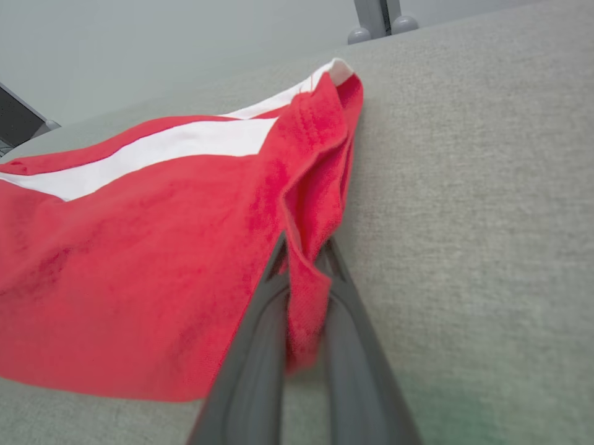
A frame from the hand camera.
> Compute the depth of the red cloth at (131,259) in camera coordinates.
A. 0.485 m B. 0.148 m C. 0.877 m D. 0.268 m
B
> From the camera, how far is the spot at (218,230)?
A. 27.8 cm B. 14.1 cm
B
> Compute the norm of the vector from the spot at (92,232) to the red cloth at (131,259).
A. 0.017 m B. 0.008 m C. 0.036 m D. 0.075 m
C
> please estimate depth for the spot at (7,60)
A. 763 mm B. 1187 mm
A
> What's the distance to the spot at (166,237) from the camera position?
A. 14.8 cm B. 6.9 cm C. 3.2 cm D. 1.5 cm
A
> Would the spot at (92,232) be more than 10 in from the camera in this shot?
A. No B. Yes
A
